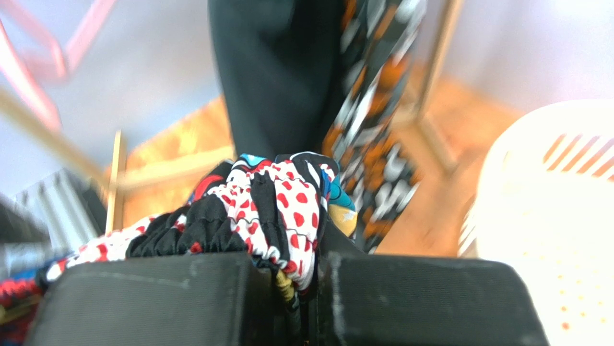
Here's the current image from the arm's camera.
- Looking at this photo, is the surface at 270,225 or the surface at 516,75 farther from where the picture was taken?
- The surface at 516,75
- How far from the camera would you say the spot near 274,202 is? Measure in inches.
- 3.5 in
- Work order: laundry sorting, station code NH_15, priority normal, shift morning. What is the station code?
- NH_15
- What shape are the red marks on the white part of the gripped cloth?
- Round dots
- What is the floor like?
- It is an orange-brown floor that looks like wood.
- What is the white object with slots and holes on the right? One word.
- Basket
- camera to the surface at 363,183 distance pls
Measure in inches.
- 21.5 in
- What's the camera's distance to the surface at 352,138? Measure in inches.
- 10.8 in
